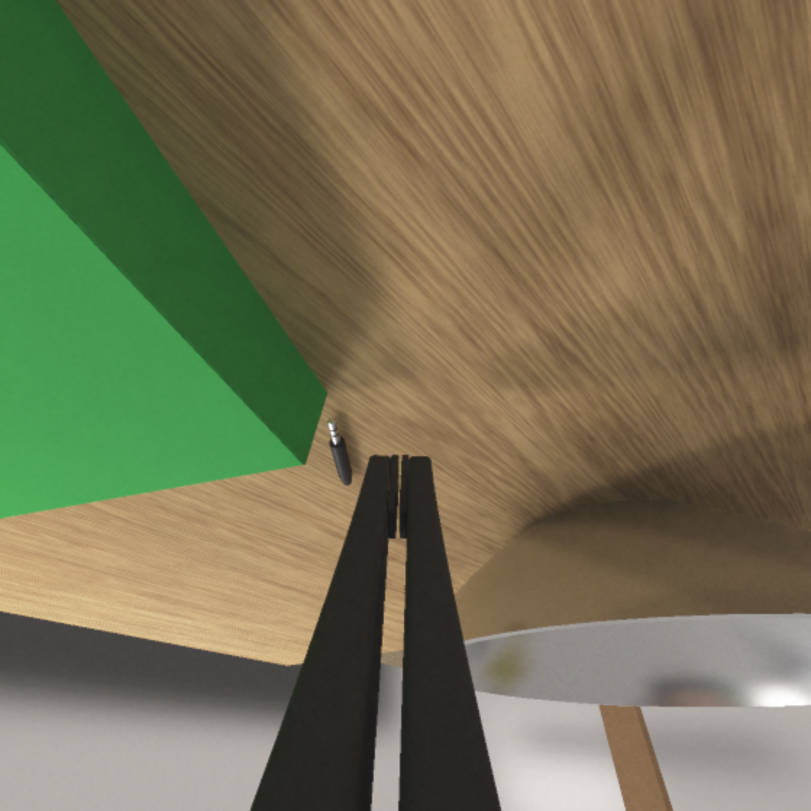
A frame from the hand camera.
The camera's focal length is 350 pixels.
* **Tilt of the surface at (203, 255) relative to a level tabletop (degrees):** 90°
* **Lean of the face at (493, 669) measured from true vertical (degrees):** 32°
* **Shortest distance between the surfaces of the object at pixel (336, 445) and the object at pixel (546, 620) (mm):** 72 mm
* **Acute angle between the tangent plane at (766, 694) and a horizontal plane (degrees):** 70°
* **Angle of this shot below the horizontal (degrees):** 44°
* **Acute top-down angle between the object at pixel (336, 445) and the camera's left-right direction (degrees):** 89°
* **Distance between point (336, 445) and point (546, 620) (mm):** 98 mm
